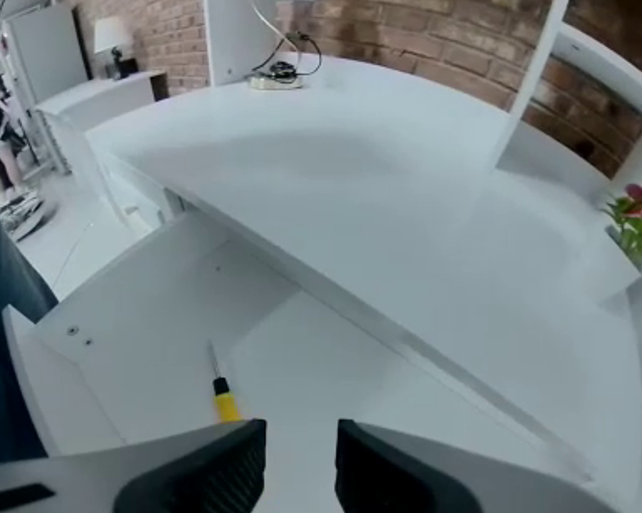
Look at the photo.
Range to the screwdriver @ (219, 395)? -> 23.2 cm
For this image, is the camera closer to the spot at pixel (226, 356) or not, when compared with the spot at pixel (403, 117)? (yes/no) -> yes
How far does the camera sit from the open drawer @ (290, 336)? -> 29.0 cm
